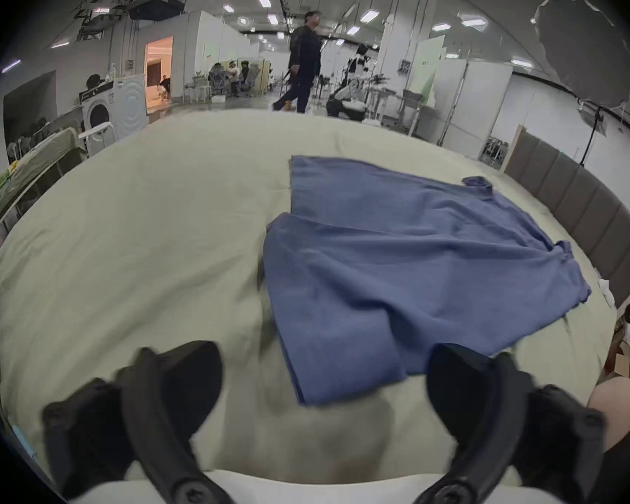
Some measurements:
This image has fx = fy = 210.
Estimate, in the real 3D scene, the distance from pixel (x=504, y=265) to pixel (x=442, y=234).
(A) 10.6 cm (B) 14.9 cm
A
Pixel (x=504, y=265) vs pixel (x=269, y=138): is the first one nearer the camera?
(A) Yes (B) No
A
Pixel (x=395, y=155) is further than pixel (x=442, y=234) by how much?
(A) 25.3 cm (B) 16.4 cm
A
